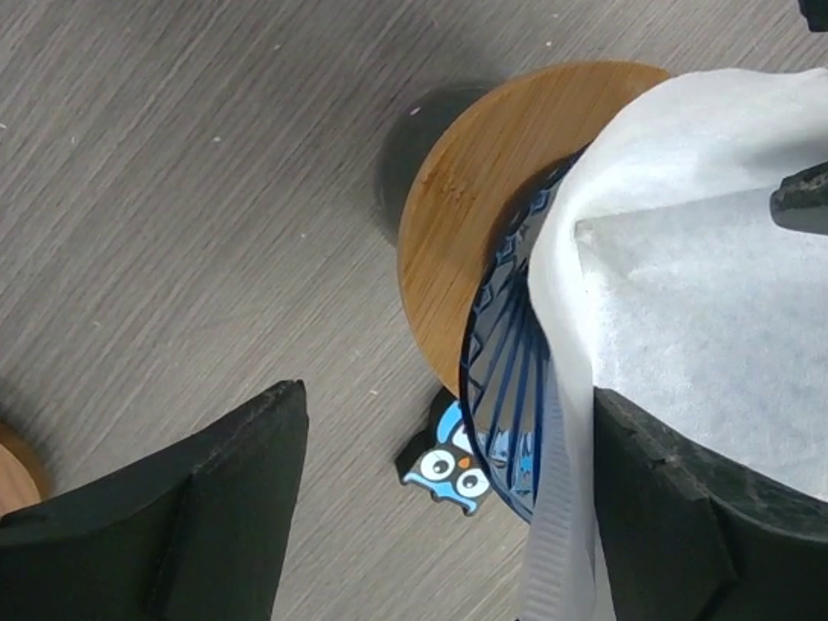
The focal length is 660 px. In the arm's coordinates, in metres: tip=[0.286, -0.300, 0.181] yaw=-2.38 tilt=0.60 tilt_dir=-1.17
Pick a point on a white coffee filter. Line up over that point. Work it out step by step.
White coffee filter: at (798, 356)
Going straight down, the gripper lands at: (442, 393)
Gap right in the picture ≈ 0.078 m
Gap up in the picture ≈ 0.008 m
Picture right, in the arm's axes = (cos(yaw), sin(yaw)) = (cos(-2.38), sin(-2.38)) = (-0.724, -0.690)
Picture up, in the arm's axes = (-sin(yaw), cos(yaw)) = (0.690, -0.724)
Move = gap right * picture right + gap up * picture up = 0.078 * (-0.724, -0.690) + 0.008 * (0.690, -0.724) = (-0.051, -0.060) m
Goal = tip + move = (0.286, -0.300) + (-0.051, -0.060) = (0.235, -0.360) m
Distance to move = sqrt((-0.051)^2 + (-0.060)^2) = 0.079 m
Lined up already (within 0.02 m)? 0.079 >= 0.02, so no
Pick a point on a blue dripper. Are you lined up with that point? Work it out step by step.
Blue dripper: at (506, 372)
Going straight down, the gripper lands at: (442, 393)
Gap right in the picture ≈ 0.006 m
Gap up in the picture ≈ 0.015 m
Picture right, in the arm's axes = (cos(yaw), sin(yaw)) = (cos(-2.38), sin(-2.38)) = (-0.724, -0.690)
Picture up, in the arm's axes = (-sin(yaw), cos(yaw)) = (0.690, -0.724)
Move = gap right * picture right + gap up * picture up = 0.006 * (-0.724, -0.690) + 0.015 * (0.690, -0.724) = (0.006, -0.015) m
Goal = tip + move = (0.286, -0.300) + (0.006, -0.015) = (0.292, -0.315) m
Distance to move = sqrt(0.006^2 + (-0.015)^2) = 0.016 m
Lined up (within 0.02 m)? 0.016 < 0.02, so yes
